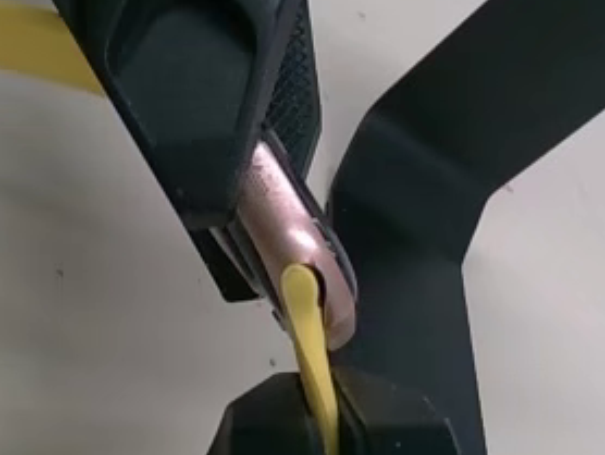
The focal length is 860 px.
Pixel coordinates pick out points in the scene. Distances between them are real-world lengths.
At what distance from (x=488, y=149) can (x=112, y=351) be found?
0.447 feet

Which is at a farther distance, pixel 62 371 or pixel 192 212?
pixel 62 371

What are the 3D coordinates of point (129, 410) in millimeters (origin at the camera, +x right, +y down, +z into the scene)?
(-33, 35, 156)

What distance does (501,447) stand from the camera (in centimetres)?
23.1

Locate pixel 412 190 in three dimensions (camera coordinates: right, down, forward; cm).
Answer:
(3.2, -1.0, 25.8)

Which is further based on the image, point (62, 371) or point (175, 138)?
point (62, 371)

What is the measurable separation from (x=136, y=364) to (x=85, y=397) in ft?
0.049

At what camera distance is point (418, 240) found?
0.256 meters

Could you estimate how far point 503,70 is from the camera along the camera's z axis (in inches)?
9.26

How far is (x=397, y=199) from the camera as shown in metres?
0.255

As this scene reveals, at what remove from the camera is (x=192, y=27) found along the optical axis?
0.290 feet

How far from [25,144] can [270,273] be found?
0.103 meters

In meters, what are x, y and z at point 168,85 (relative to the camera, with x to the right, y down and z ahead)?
(-0.014, -0.014, 0.089)

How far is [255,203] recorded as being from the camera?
3.83 inches

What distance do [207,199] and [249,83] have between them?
1.2 centimetres

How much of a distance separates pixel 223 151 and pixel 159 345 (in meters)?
0.091

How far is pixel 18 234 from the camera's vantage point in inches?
6.47

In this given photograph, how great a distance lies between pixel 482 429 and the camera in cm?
22.5

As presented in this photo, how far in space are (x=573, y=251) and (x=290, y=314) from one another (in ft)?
0.884

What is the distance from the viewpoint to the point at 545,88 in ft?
0.779
